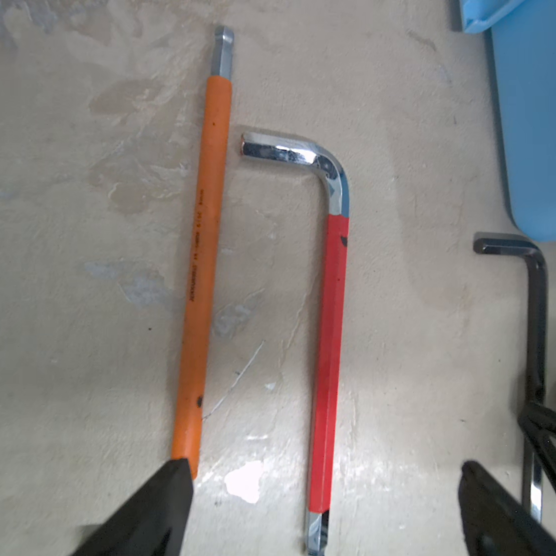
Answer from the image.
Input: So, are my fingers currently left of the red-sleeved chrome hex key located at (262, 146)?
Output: No
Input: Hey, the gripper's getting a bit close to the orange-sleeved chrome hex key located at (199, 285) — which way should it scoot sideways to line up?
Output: left
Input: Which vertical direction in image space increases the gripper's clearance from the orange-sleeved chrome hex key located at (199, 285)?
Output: down
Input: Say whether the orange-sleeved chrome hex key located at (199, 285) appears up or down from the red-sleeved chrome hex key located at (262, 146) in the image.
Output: down
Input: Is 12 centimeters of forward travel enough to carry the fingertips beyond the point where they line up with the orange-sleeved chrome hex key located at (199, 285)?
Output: Yes
